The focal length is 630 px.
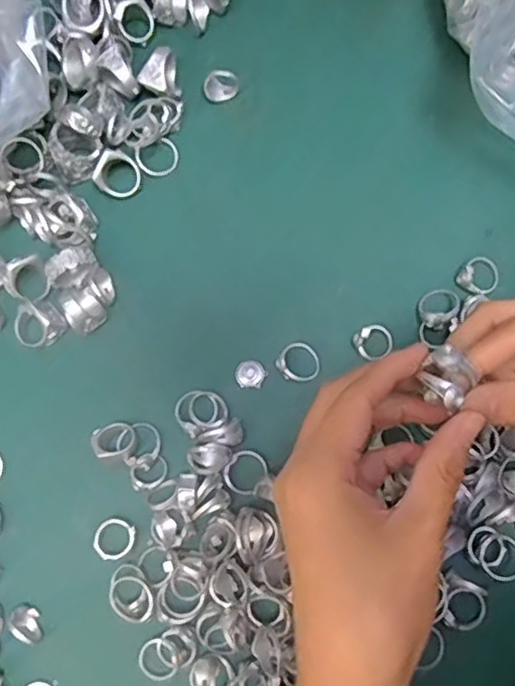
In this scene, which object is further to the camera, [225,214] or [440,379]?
[225,214]

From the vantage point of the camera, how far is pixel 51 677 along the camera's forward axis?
0.33 meters

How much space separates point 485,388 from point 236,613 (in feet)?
0.56

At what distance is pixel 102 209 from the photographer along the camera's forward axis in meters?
0.38

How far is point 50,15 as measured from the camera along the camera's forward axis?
0.41m

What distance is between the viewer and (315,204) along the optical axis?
15.13 inches

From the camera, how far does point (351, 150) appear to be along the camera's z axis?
0.39 m

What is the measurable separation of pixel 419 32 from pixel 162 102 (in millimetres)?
168

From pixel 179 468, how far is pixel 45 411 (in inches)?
3.29

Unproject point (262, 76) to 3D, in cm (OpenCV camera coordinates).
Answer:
(0.4, -16.4, 40.2)

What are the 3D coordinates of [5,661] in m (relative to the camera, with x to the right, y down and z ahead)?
(-0.133, 0.169, 0.327)

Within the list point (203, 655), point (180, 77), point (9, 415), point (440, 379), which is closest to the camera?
point (440, 379)

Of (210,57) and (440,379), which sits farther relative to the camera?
(210,57)

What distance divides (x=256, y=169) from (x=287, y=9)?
0.359 ft

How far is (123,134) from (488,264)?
0.23 meters

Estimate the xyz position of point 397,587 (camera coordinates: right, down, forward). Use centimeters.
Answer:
(4.7, 8.2, 20.6)

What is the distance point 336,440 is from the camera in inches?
8.81

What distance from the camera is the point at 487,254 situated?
366 mm

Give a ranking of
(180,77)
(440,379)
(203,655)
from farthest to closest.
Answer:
(180,77) > (203,655) > (440,379)

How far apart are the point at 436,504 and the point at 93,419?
0.682 feet

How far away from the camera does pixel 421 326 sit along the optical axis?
0.36m

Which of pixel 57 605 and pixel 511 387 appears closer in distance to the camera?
pixel 511 387

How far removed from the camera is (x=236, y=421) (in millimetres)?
343
